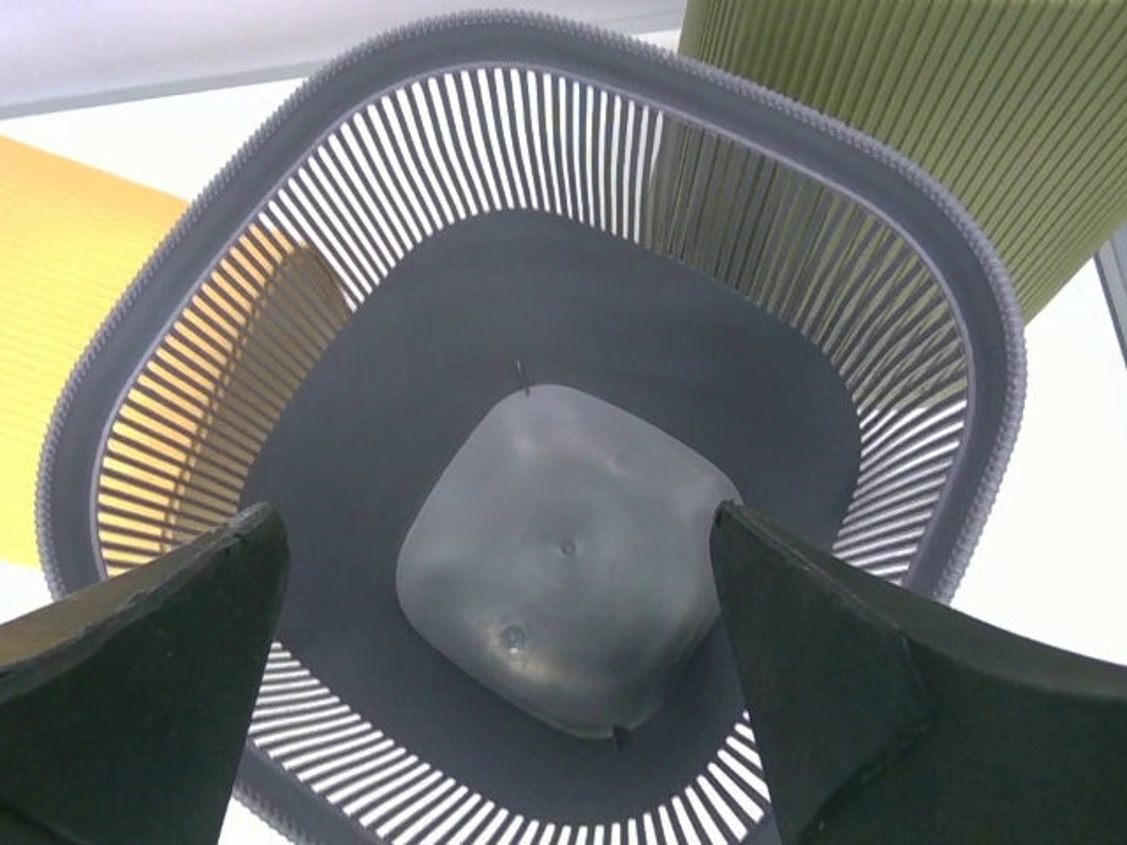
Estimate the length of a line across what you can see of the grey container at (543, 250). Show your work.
Actual size ≈ 26.6 cm
Edge pixels: (243, 800), (808, 109)
Size in the image = √((808 − 243)² + (800 − 109)²) = 893 px
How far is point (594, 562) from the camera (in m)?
0.494
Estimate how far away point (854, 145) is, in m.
0.224
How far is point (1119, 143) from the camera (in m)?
0.277
